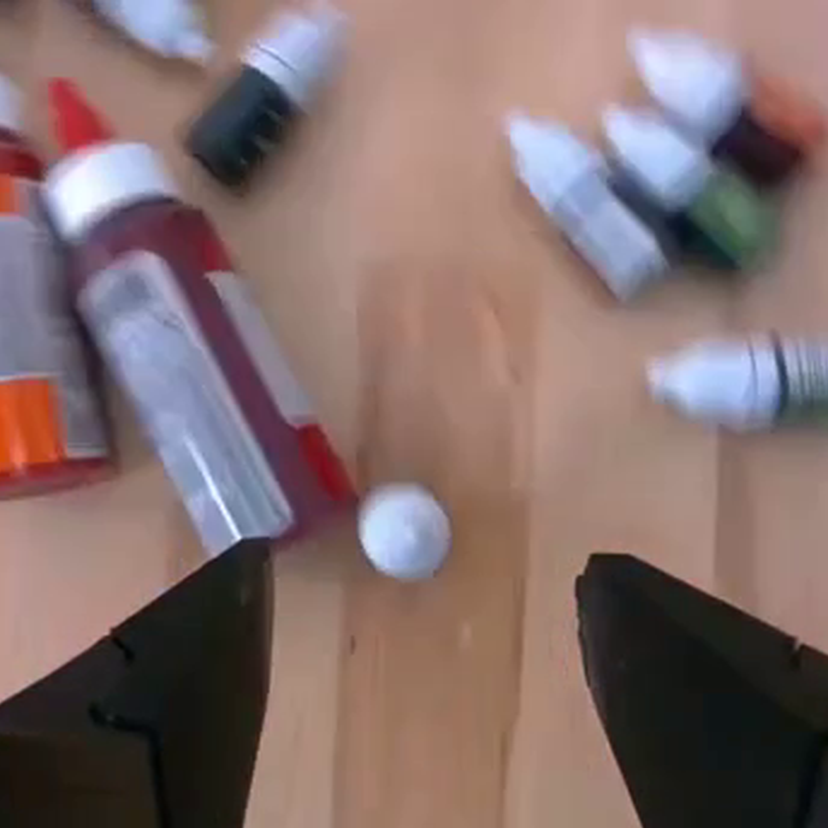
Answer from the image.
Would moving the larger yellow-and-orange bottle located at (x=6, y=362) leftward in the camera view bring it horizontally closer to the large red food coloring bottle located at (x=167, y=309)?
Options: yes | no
no
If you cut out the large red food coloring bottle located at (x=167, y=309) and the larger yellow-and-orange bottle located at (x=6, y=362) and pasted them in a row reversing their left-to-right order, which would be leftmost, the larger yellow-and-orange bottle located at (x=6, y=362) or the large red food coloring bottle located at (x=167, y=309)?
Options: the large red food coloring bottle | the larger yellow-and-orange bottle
the large red food coloring bottle
